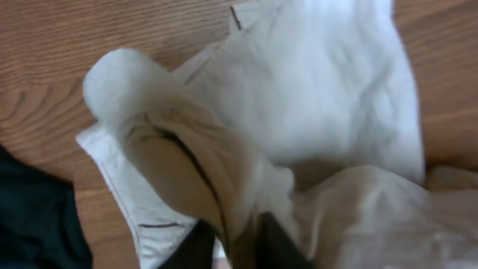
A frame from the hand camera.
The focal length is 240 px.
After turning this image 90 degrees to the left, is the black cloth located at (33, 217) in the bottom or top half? Bottom
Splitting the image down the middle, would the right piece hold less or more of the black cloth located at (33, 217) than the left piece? Less
